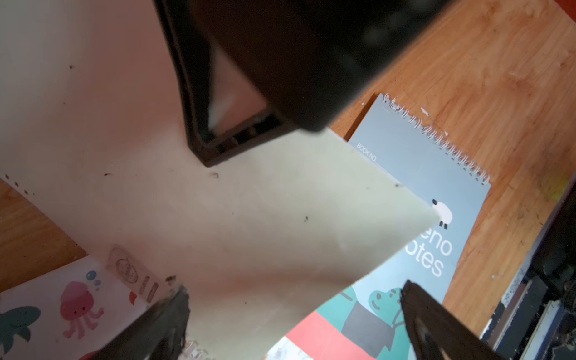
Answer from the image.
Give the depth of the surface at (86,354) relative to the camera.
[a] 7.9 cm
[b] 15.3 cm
[b]
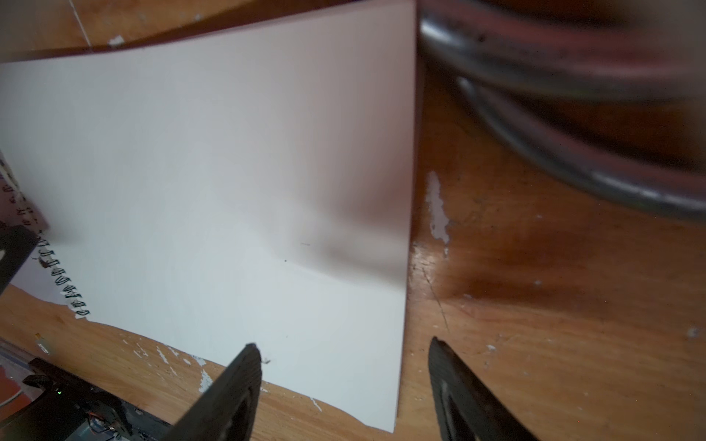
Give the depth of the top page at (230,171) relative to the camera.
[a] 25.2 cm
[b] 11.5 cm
[b]
